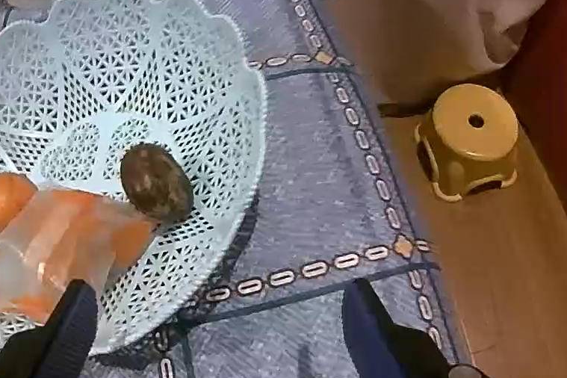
Prompt: How long is the dark fruit located at x=155, y=181 in actual size?
Response: 4.5 cm

Prompt: Does a 2 cm opening suffice to grasp the dark fruit located at x=155, y=181 across its width? Write 1 for yes and 0 for no.
Response: 0

Prompt: Who is nearer to the camera, the dark fruit located at x=155, y=181 or the basket located at x=101, y=71?
Response: the dark fruit

